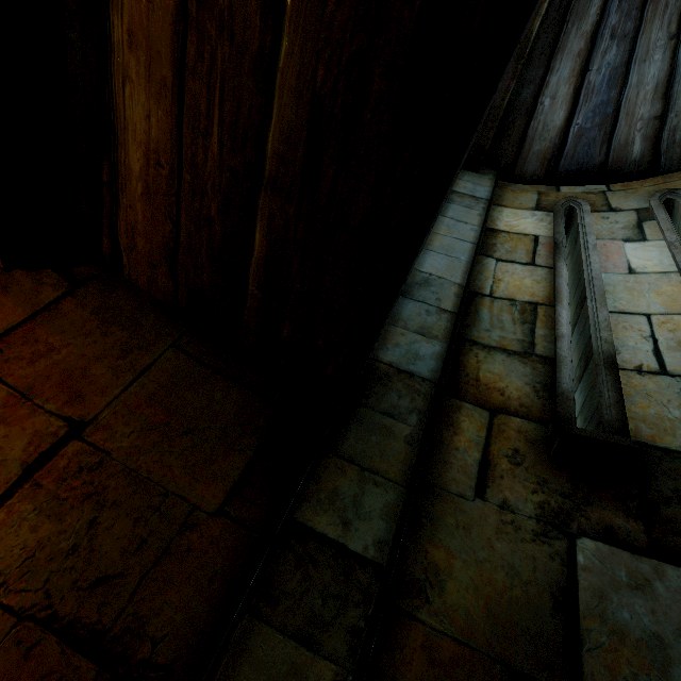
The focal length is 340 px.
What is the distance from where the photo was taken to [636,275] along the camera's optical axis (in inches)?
118

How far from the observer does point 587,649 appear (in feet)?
4.57

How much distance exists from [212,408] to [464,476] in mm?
1503

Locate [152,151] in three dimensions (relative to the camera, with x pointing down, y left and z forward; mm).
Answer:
(-797, 793, 1438)

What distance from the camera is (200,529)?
163 centimetres

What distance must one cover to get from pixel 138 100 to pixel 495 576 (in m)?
2.53

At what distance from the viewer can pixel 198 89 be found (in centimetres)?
118

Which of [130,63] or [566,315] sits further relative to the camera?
[566,315]

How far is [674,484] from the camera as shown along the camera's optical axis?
177 cm

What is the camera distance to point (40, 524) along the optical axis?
1.48 m

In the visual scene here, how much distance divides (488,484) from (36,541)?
217 centimetres

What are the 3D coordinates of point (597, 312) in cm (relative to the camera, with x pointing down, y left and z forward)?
(-22, -205, 271)

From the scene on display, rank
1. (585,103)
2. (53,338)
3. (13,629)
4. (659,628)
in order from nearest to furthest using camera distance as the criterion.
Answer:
(13,629) → (659,628) → (53,338) → (585,103)

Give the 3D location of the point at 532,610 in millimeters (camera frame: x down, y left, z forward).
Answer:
(1190, -847, 1502)

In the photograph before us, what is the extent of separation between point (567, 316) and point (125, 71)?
10.4ft

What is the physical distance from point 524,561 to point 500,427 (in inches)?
28.9

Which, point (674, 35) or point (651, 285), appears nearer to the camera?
point (651, 285)

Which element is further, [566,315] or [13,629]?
[566,315]

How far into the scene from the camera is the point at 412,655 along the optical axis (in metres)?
1.42

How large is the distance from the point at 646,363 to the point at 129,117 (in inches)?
129

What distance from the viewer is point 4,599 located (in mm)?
1327

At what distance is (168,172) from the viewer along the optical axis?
1480 millimetres

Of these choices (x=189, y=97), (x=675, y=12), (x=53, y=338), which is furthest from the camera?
(x=675, y=12)
